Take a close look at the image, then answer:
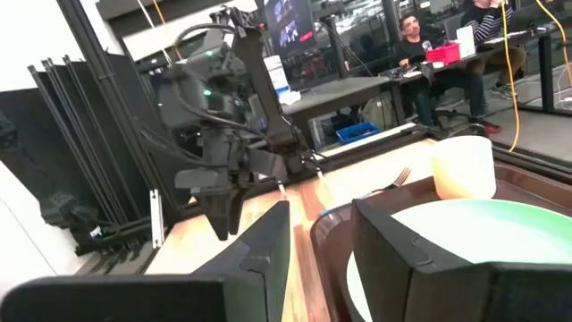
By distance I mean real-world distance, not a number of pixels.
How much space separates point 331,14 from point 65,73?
2503 millimetres

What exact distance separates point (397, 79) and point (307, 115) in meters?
1.656

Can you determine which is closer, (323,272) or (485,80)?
(323,272)

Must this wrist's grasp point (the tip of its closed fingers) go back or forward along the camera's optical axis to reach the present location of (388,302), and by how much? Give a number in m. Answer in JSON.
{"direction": "back", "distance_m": 0.038}

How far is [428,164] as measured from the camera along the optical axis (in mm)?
642

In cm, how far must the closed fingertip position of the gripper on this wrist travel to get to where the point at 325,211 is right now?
48.8

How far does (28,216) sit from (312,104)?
2.975m

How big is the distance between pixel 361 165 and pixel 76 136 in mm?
2896

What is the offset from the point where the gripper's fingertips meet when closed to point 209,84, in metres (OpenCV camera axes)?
(-0.117, -0.120, 0.268)

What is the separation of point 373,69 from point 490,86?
4.193 feet

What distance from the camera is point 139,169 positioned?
755 millimetres

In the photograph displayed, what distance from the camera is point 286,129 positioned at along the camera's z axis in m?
0.724

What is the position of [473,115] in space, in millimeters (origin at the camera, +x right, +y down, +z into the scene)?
(1931, -494, 3057)

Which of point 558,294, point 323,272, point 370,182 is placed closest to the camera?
point 558,294

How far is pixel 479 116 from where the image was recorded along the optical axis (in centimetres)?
300.5

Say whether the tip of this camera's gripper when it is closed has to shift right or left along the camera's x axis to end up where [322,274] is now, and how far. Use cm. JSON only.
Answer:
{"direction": "right", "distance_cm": 3.3}

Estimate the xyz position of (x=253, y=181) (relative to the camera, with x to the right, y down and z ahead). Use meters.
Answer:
(-0.064, 0.031, 0.486)

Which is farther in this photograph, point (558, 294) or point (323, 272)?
point (323, 272)

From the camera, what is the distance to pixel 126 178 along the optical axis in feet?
9.801

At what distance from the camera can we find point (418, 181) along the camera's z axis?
0.537 m

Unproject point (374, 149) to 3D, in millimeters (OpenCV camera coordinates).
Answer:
(230, -35, 809)

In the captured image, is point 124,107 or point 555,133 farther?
point 555,133

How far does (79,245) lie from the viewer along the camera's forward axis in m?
0.822

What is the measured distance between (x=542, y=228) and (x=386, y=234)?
1.205 feet

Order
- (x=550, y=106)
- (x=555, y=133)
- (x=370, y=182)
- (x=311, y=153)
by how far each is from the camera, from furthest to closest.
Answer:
(x=550, y=106), (x=555, y=133), (x=311, y=153), (x=370, y=182)

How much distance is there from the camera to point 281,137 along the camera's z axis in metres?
0.726

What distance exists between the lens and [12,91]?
237.1 centimetres
